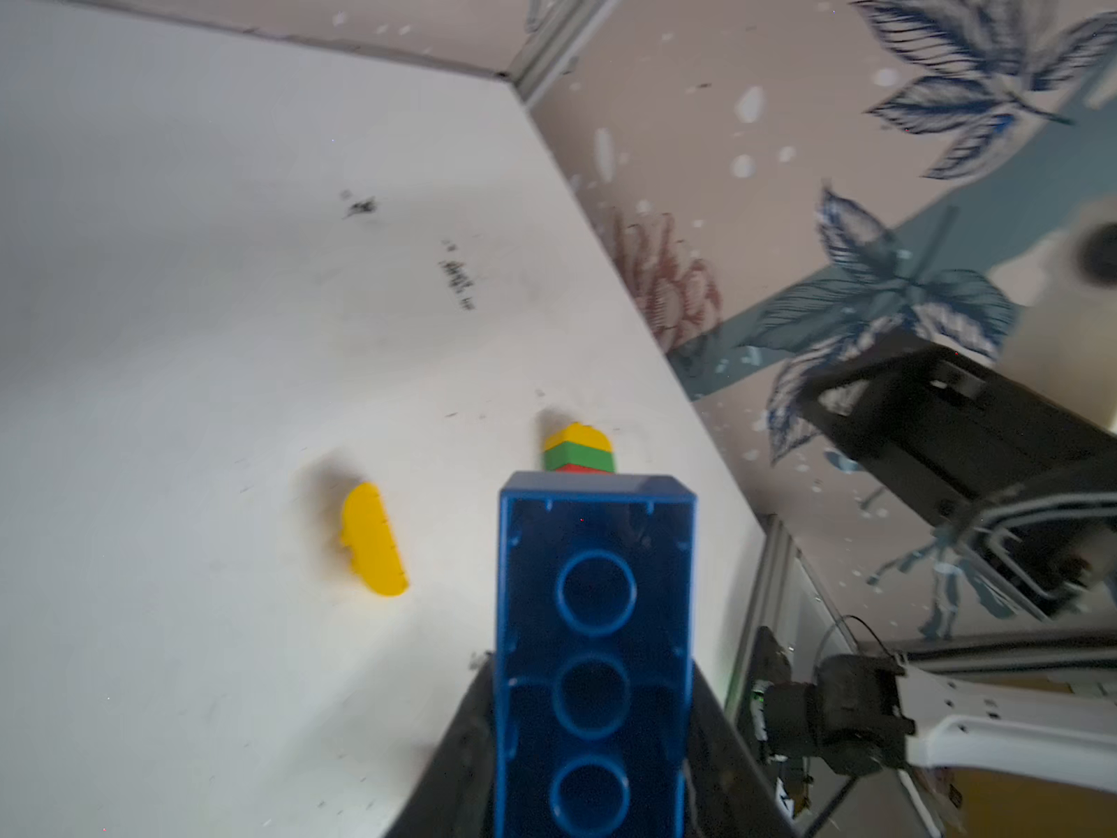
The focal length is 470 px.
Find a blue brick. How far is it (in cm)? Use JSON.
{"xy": [596, 533], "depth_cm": 7.8}
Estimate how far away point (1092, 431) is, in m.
0.18
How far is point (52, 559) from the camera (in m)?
0.20
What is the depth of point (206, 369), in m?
0.27
